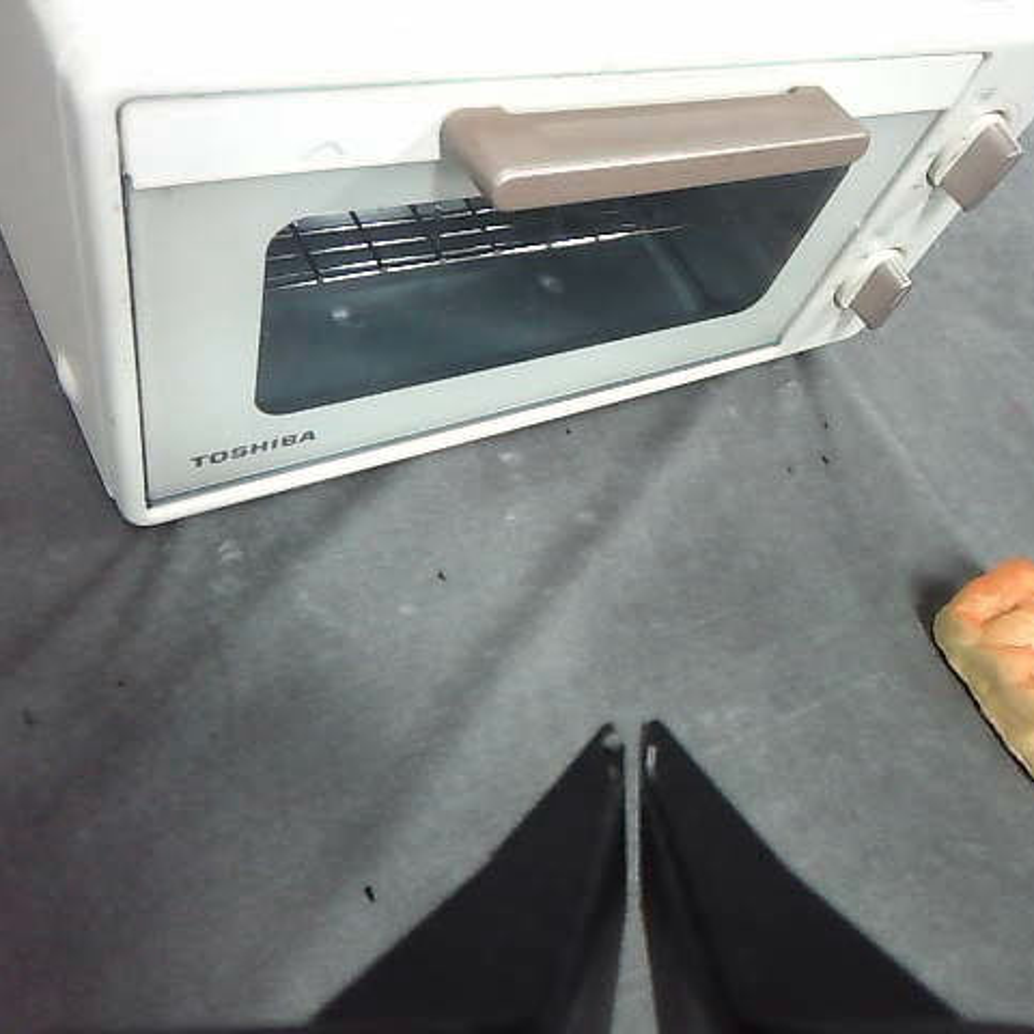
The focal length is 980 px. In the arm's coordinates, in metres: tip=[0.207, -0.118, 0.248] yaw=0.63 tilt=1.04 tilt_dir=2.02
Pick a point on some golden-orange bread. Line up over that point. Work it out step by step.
Golden-orange bread: at (1013, 640)
Spot straight below the gripper: (414, 1033)
Gap right in the image ≈ 0.233 m
Gap up in the image ≈ 0.160 m
Image right, in the arm's axes = (cos(yaw), sin(yaw)) = (cos(0.63), sin(0.63)) = (0.808, 0.589)
Image up, in the arm's axes = (-sin(yaw), cos(yaw)) = (-0.589, 0.808)
Move = gap right × image right + gap up × image up = 0.233 × (0.808, 0.589) + 0.160 × (-0.589, 0.808) = (0.094, 0.267) m
Target = tip + move = (0.207, -0.118) + (0.094, 0.267) = (0.301, 0.149) m
Distance to move = √(0.094² + 0.267²) = 0.283 m
Already lined up (within 0.02 m)? 0.283 ≥ 0.02, so no
